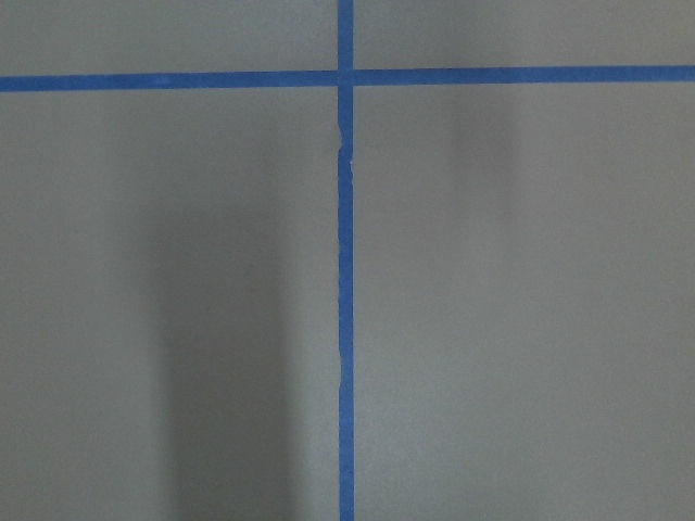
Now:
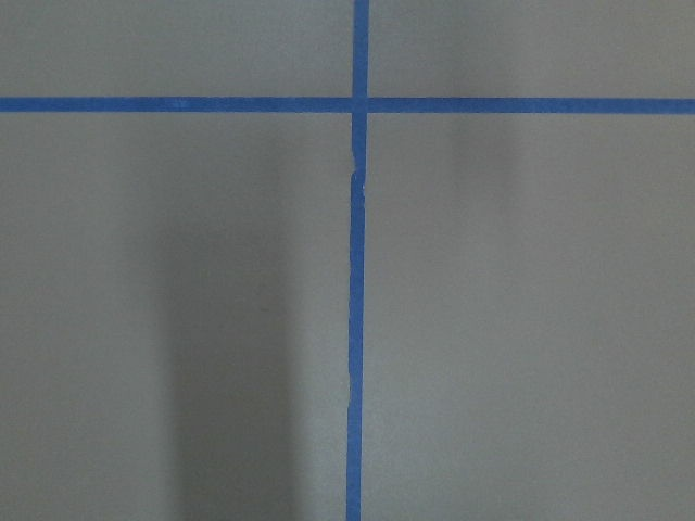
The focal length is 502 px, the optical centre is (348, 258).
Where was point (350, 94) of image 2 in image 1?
[335, 67]
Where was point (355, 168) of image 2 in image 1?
[342, 144]
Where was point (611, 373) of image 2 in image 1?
[609, 350]
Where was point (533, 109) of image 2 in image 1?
[524, 78]
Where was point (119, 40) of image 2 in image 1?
[97, 16]
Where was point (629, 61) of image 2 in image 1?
[622, 27]
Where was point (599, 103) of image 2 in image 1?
[593, 72]
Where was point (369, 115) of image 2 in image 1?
[355, 88]
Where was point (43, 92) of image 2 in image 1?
[21, 71]
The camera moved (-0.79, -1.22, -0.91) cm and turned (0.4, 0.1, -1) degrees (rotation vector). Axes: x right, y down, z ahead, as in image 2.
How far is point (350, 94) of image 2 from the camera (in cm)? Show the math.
Match in image 1: (335, 67)
Lens distortion: small
Corrected for the turn = (335, 67) rotated by (-0.4, -0.1, 1) degrees = (337, 71)
Parallax in y = 71 - 94 = -23 px
Pixels from centre = 71 - 258 = -187 px
Depth = (focal length * move down - pixels from centre * move ahead) / parallax = (502 * (-1.22) - (-187) * (-0.91)) / (-23) = (-612.44 - 170.17) / (-23) = -782.61 / (-23) = 34.0 cm
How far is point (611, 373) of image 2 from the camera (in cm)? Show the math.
Match in image 1: (609, 350)
Lens distortion: small
Corrected for the turn = (609, 350) rotated by (-0.4, -0.1, 1) degrees = (607, 358)
Parallax in y = 358 - 373 = -15 px
Pixels from centre = 358 - 258 = 100 px
Depth = (focal length * move down - pixels from centre * move ahead) / parallax = (502 * (-1.22) - 100 * (-0.91)) / (-15) = (-612.44 - (-91)) / (-15) = -521.44 / (-15) = 34.8 cm
